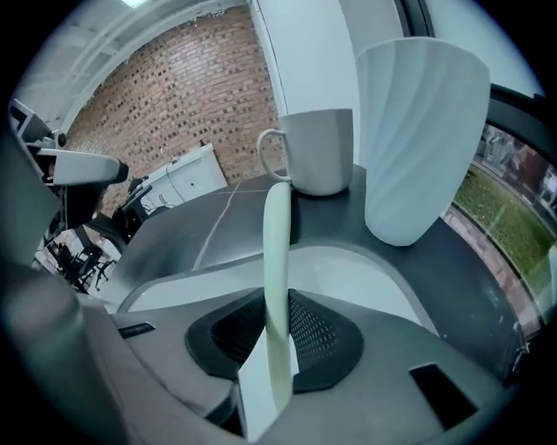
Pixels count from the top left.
[request] the camera and the spot at pixel [170, 165] less than 3.3 feet apart? (Y/N)
[reply] N.
[request] Figure out whether the spot at pixel [232, 176] or the spot at pixel [198, 132] is nearer the camera.
[reply] The spot at pixel [198, 132].
[request] What's the range from the camera to the spot at pixel [243, 169]? Don't use digits.
[reply] Eight feet.
[request] Say which is more distant from the camera: the spot at pixel [229, 179] or the spot at pixel [207, 110].
[reply] The spot at pixel [229, 179].
